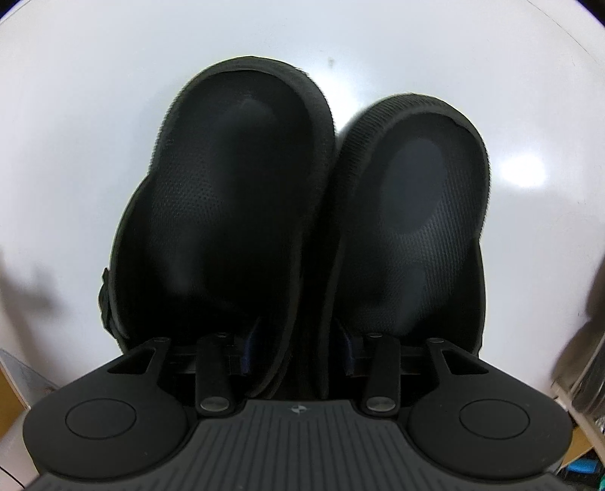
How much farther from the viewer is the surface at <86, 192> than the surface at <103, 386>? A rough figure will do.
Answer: 13 centimeters
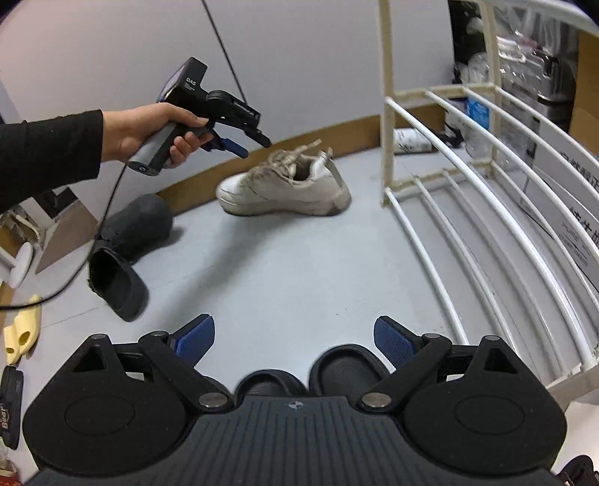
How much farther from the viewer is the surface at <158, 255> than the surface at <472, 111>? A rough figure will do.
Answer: 15 centimeters
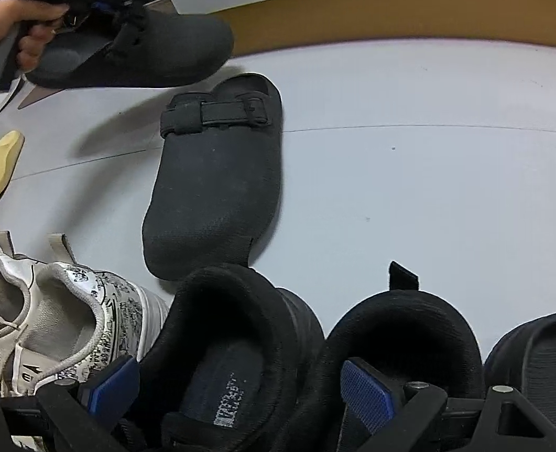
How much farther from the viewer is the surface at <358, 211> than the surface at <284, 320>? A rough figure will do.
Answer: 14 centimeters
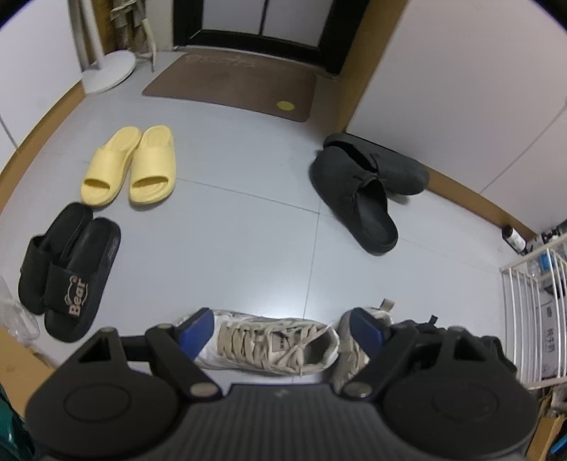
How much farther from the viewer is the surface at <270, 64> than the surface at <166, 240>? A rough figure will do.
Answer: 36 centimeters
